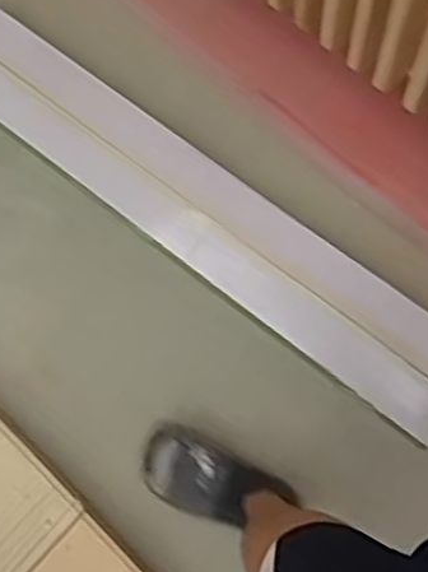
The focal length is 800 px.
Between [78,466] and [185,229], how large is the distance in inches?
17.49

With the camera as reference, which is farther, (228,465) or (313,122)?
(313,122)

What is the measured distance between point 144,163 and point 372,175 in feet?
1.381

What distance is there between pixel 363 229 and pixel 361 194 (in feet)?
0.242

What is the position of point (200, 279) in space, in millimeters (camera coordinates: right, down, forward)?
(-23, -12, 1424)

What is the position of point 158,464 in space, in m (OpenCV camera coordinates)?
(-0.086, 0.277, 1.290)

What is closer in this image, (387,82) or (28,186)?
(387,82)

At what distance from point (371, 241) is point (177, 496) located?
0.560 meters

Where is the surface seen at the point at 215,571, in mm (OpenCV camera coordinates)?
(4, 450, 1319)

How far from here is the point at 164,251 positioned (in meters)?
1.444

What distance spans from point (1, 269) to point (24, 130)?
0.277 meters

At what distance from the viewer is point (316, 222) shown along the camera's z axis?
4.843 ft

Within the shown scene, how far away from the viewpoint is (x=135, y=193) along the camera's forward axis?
1472 mm

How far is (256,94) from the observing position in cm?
146.4

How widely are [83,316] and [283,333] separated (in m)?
0.355

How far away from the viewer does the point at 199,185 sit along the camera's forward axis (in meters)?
1.459

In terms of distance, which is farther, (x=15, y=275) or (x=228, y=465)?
(x=15, y=275)

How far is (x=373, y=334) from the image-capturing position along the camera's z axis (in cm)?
137.5

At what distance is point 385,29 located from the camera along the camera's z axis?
121.4cm

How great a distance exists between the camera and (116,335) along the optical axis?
4.692 feet

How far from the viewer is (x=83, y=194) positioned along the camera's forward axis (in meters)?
1.483
